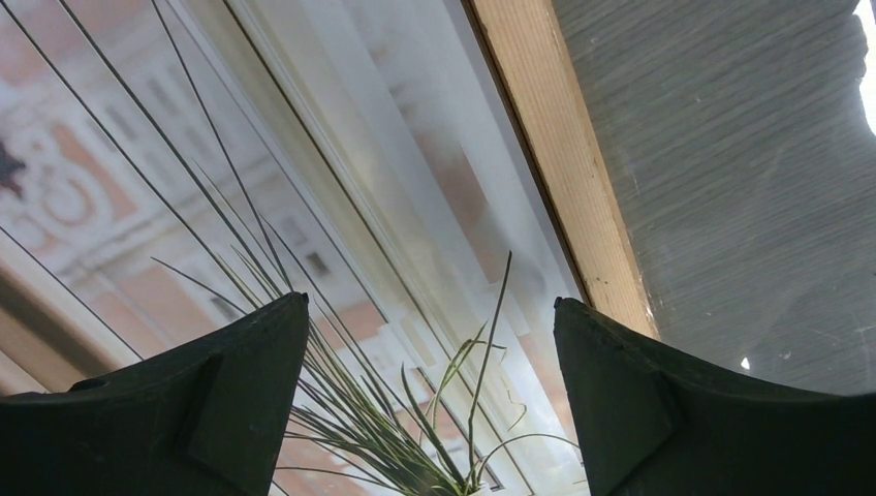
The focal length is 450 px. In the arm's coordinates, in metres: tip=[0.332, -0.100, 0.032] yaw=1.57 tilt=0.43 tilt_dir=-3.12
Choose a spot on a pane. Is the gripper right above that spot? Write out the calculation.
Pane: at (728, 93)
Where the gripper would land: (431, 285)
Gap right in the image ≈ 0.090 m
Gap up in the image ≈ 0.066 m
Image right, in the arm's axes = (cos(yaw), sin(yaw)) = (cos(1.57), sin(1.57)) = (0.001, 1.000)
Image up, in the arm's axes = (-sin(yaw), cos(yaw)) = (-1.000, 0.001)
Move = gap right × image right + gap up × image up = 0.090 × (0.001, 1.000) + 0.066 × (-1.000, 0.001) = (-0.066, 0.090) m
New position = tip + move = (0.332, -0.100) + (-0.066, 0.090) = (0.266, -0.010) m
Distance to move = √((-0.066)² + 0.090²) = 0.112 m
Lined up (within 0.02 m)? 0.112 ≥ 0.02, so no
